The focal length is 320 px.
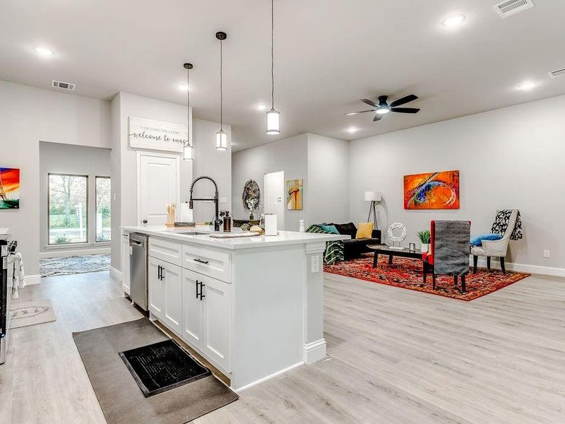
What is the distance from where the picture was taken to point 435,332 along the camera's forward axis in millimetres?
2956

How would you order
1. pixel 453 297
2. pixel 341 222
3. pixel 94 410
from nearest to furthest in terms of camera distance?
1. pixel 94 410
2. pixel 453 297
3. pixel 341 222

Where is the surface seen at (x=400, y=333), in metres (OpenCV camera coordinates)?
(1.06, 1.09, 2.92)

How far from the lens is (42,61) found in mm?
3941

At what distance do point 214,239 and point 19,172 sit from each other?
14.2ft

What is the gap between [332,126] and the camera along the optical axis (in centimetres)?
733

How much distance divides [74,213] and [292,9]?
777cm

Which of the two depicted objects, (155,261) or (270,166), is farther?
(270,166)

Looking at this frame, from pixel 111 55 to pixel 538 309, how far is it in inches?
227

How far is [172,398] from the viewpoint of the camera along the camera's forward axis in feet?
6.19

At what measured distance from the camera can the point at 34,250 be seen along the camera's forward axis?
4768 millimetres

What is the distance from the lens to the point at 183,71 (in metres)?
4.30

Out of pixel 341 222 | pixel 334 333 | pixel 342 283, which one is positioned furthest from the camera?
pixel 341 222

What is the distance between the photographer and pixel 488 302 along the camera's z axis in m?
3.94

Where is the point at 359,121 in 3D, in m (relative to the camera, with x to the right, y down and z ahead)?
(1.64, -1.94, 6.96)

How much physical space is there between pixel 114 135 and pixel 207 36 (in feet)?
9.22

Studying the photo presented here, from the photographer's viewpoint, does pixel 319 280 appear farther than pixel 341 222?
No

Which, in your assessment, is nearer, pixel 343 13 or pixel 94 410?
pixel 94 410

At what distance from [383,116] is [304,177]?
2.30 metres

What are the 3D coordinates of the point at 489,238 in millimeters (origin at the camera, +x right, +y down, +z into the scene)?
(3605, 461, 5733)

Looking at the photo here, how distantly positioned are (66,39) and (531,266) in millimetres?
7680

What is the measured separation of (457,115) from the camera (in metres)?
6.51

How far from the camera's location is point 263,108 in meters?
5.97
